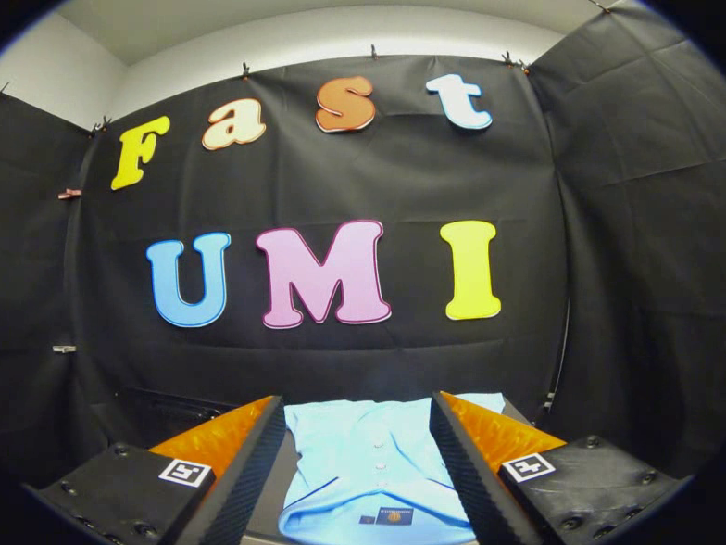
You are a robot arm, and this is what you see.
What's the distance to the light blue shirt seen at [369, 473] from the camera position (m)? around 0.258 meters
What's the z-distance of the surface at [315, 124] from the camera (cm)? around 83.8 centimeters
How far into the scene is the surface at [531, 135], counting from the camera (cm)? around 77.6 centimeters
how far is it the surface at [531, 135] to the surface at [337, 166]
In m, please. around 0.638 meters
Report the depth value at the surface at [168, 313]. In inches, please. around 32.1 inches
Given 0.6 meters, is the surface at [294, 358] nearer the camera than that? nope
